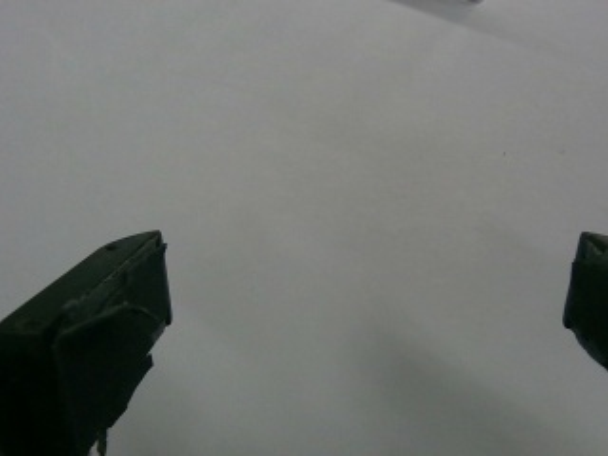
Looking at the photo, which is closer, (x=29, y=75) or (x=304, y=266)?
(x=304, y=266)

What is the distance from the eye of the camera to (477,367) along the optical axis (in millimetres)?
142

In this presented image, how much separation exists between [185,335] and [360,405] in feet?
0.23

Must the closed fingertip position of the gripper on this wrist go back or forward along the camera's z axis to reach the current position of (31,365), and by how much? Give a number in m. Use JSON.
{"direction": "back", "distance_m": 0.053}

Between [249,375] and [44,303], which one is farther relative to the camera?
[249,375]

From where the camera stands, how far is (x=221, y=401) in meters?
0.15

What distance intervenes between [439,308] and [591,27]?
0.19m

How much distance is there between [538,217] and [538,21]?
0.13 m

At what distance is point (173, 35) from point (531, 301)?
238mm

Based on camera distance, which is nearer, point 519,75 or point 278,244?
point 278,244

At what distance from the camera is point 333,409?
141 mm

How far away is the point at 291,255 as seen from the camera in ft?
0.56

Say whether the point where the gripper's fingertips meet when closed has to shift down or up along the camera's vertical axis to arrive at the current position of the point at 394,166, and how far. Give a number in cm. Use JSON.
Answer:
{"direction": "up", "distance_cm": 3.5}

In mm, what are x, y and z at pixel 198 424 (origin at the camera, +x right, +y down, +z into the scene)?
(-36, 68, 144)

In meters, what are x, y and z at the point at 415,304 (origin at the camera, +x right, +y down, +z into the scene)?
(0.042, 0.029, 0.156)

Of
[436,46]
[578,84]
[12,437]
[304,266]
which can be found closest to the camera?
[12,437]

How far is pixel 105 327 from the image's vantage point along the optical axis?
0.228 feet

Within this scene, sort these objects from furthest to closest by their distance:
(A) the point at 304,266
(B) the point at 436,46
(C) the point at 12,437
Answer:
1. (B) the point at 436,46
2. (A) the point at 304,266
3. (C) the point at 12,437

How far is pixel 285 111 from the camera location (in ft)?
0.69

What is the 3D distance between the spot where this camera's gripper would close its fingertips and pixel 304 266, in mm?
59

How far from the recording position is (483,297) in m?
0.15

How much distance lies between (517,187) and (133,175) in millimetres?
176

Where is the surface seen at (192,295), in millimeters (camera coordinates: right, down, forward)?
(-44, 27, 167)

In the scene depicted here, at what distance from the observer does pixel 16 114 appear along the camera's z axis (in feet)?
0.76

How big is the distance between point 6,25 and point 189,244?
8.50 inches

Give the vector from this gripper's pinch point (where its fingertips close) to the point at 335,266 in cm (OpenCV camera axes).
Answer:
(-0.2, 0.9, 5.5)

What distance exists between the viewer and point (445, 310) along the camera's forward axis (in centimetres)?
15.3
